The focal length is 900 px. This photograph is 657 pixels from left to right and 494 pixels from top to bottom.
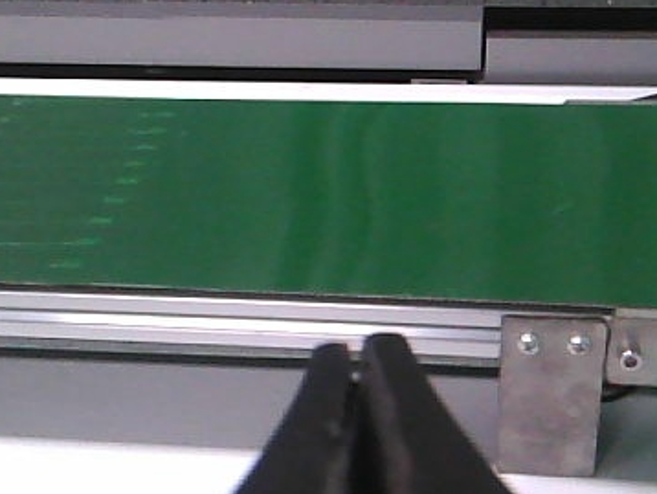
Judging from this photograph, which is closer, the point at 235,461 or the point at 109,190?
the point at 235,461

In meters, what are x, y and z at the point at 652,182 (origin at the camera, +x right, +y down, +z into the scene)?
(0.127, -0.025, 0.352)

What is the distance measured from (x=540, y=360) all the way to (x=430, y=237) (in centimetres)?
5.9

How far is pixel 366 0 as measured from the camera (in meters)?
0.568

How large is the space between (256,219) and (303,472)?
261 millimetres

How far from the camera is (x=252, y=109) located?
1.380 ft

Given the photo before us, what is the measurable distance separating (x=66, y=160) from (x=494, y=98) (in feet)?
0.977

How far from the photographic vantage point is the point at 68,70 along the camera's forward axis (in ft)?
2.105

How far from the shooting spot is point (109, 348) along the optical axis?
0.330 meters

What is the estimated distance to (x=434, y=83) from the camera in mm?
608

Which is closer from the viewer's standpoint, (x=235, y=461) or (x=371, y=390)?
(x=371, y=390)

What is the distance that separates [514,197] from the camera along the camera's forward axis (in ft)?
1.140

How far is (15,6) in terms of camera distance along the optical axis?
61.2 centimetres

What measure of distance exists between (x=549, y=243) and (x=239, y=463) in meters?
0.138

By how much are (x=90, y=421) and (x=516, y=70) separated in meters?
0.374

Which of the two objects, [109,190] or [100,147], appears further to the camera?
[100,147]

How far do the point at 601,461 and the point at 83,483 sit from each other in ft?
0.606

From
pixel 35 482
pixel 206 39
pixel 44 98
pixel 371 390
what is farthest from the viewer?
pixel 206 39

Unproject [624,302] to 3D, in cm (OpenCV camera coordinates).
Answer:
(9.5, 1.7, 29.1)

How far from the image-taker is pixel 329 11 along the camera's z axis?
59.0 cm

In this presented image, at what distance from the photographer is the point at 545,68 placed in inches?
23.52

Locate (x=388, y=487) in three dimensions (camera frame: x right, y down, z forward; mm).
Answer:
(5, 21, 82)

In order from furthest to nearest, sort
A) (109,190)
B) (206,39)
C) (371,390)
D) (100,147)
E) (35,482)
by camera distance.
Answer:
(206,39) → (100,147) → (109,190) → (35,482) → (371,390)
